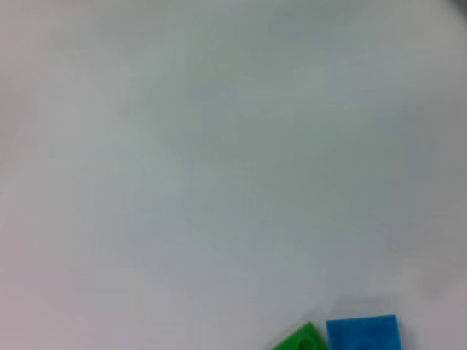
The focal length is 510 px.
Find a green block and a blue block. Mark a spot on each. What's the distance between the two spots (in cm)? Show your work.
Green block: pixel (310, 336), depth ≈ 24.8 cm
Blue block: pixel (365, 333), depth ≈ 24.7 cm
Gap across the image ≈ 2.6 cm
Depth gap = 24.8 − 24.7 = 0.1 cm
Distance = √(gap across the image² + depth gap²) = √(2.6² + 0.1²) = 2.6 cm
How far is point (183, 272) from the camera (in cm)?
27.1
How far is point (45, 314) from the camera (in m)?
0.271
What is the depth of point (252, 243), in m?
0.272
